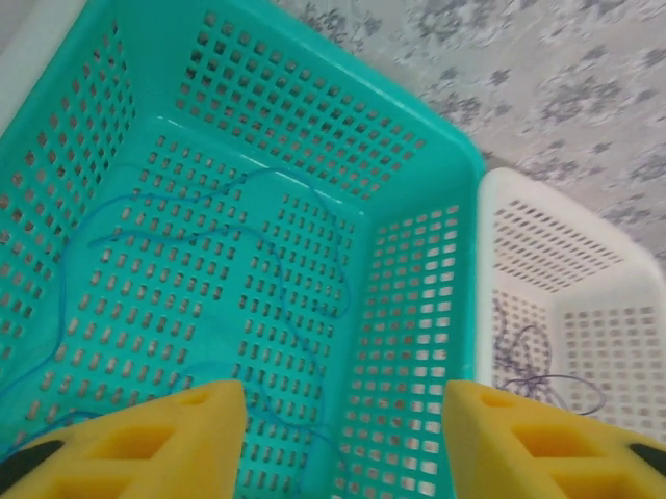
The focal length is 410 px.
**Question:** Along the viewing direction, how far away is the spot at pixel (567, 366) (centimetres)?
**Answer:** 42.1

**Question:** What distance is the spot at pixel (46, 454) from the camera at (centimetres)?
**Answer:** 6.1

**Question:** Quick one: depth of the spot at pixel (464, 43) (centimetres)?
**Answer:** 25.1

